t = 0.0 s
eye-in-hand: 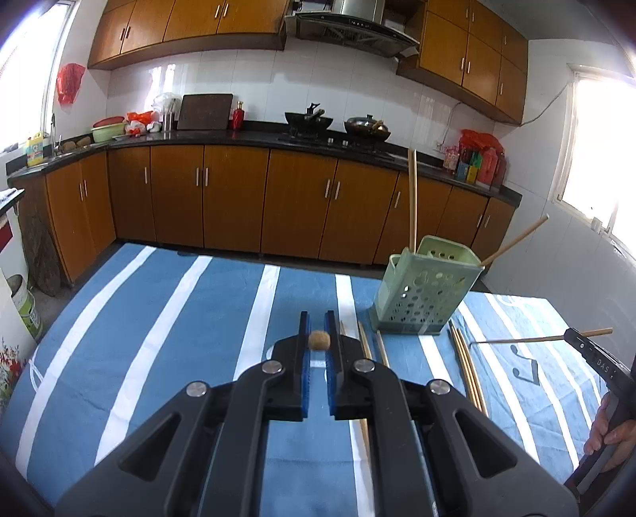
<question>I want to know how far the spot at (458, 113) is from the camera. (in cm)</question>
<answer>About 163.4 centimeters.</answer>
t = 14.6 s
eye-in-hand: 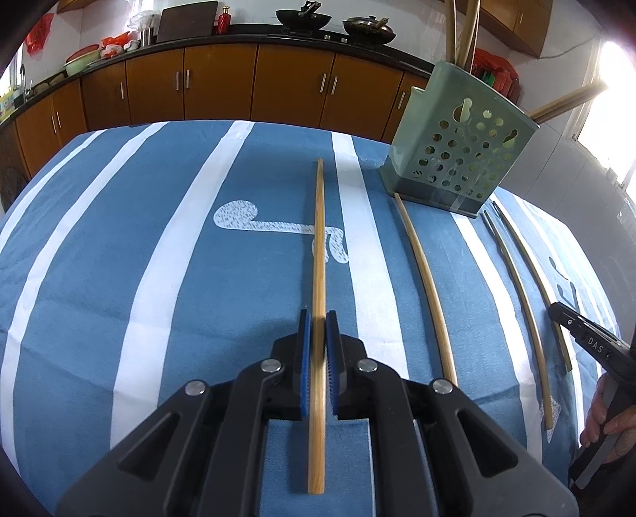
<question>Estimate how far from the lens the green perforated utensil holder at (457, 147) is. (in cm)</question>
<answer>About 18.4 centimeters.</answer>
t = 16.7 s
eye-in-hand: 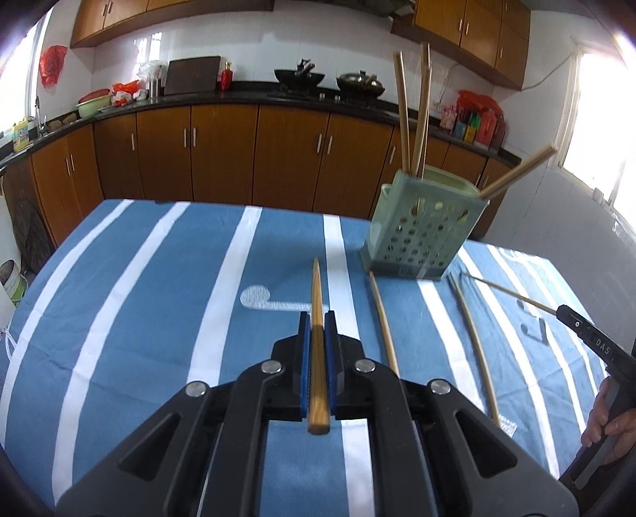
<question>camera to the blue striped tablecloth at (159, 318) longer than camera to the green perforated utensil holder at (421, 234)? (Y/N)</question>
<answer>N.</answer>
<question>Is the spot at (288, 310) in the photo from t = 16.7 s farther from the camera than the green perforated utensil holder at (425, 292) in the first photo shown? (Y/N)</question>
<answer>N.</answer>
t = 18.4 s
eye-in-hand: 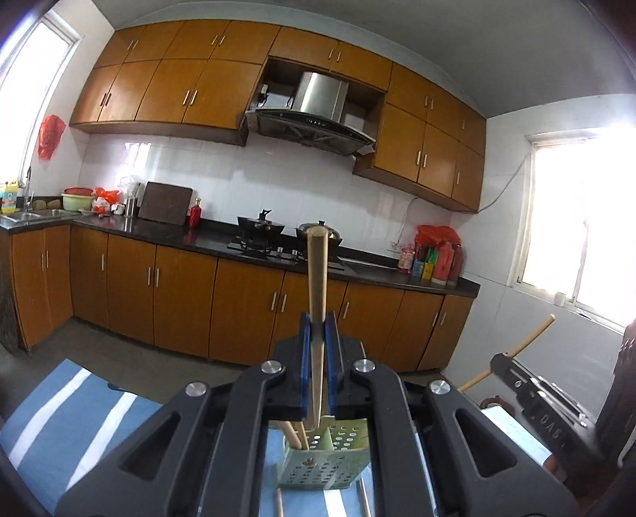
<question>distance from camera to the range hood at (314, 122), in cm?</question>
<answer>About 135.5 centimeters.</answer>
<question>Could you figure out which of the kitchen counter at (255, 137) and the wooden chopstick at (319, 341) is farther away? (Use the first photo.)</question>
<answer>The kitchen counter.</answer>
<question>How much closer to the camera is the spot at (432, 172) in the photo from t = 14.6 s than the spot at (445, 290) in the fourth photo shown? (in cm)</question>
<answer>142.9 centimeters.</answer>
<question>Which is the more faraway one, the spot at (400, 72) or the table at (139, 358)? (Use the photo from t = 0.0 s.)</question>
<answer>The spot at (400, 72).</answer>
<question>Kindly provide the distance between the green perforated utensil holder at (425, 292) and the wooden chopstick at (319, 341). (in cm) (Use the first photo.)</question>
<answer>About 25.0 centimeters.</answer>
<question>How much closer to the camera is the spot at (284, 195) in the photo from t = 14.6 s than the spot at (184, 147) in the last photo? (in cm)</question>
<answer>140.0 centimeters.</answer>
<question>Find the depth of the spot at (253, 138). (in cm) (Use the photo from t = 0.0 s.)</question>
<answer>About 126.6 centimeters.</answer>
